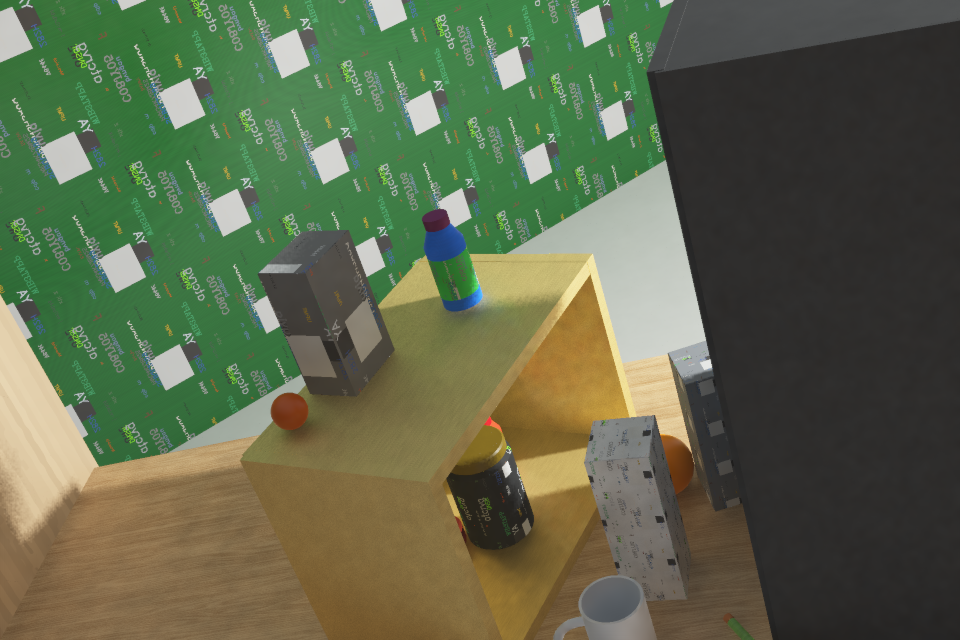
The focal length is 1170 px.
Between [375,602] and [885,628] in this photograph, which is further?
[375,602]

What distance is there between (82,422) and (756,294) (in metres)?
2.598

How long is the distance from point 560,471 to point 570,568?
6.46 inches

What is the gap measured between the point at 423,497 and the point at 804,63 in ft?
1.749

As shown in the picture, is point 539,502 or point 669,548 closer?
point 669,548

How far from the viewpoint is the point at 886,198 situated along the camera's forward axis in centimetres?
88.0

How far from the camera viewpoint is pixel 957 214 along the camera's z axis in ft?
2.862

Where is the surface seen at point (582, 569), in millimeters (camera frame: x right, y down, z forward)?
(119, 290, 1355)

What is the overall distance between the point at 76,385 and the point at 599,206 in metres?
1.753

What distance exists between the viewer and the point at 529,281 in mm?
1372

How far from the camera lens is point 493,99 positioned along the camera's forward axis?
3593mm

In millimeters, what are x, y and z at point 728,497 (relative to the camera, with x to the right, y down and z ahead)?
(290, 207, 1365)

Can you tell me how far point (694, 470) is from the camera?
1.446m

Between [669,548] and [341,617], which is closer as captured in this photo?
[669,548]

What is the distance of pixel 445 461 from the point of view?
1124 millimetres

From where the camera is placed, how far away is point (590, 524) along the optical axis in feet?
4.591

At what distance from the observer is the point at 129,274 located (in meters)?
3.130
